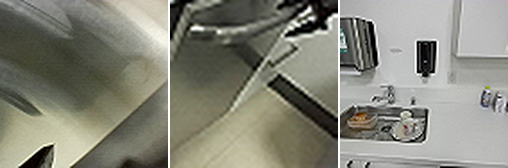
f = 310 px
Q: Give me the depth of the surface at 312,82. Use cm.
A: 166cm.
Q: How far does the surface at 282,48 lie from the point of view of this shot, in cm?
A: 136cm.
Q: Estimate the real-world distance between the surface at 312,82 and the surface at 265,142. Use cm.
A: 42cm.
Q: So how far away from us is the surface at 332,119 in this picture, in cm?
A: 169cm.
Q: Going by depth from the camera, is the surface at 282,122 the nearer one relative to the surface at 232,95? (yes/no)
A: No.
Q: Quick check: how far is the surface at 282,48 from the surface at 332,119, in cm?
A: 55cm.
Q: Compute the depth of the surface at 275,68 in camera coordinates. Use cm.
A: 163cm.
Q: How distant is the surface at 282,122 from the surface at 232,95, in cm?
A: 54cm.
